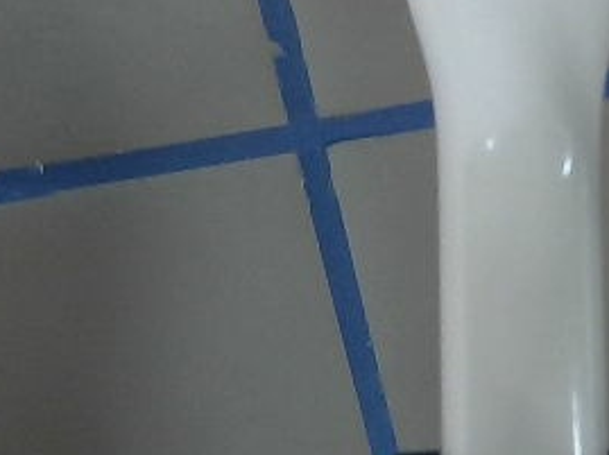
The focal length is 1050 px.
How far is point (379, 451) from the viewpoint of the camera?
39.2 cm

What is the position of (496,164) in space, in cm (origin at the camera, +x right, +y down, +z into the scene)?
(2.5, -0.8, 13.2)

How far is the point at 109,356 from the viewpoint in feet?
1.261

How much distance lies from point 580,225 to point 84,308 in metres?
0.268

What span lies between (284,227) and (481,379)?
0.729 feet

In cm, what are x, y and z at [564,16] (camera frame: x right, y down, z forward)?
(3.3, -2.7, 12.9)

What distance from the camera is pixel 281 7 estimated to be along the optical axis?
0.318 metres

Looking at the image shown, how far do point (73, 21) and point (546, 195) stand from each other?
0.228 m

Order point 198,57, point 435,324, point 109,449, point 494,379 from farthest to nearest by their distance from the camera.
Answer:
point 109,449, point 435,324, point 198,57, point 494,379

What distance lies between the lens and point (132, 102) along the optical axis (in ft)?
1.109

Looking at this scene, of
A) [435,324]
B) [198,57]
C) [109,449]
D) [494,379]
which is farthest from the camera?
[109,449]

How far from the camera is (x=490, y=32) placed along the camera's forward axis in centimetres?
13.0

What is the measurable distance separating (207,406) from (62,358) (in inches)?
2.08

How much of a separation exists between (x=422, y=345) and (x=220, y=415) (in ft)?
0.257

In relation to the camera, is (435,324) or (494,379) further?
(435,324)

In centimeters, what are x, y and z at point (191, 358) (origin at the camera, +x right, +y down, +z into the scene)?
(-3.9, 4.5, 38.1)

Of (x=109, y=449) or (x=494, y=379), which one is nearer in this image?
(x=494, y=379)

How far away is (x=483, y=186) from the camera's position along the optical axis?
0.438 ft

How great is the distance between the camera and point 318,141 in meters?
0.338

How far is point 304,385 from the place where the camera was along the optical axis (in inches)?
15.04

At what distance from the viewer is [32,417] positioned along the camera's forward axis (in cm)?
40.0

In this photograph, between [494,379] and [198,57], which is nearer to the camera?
[494,379]

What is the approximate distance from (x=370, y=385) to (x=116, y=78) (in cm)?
13.9
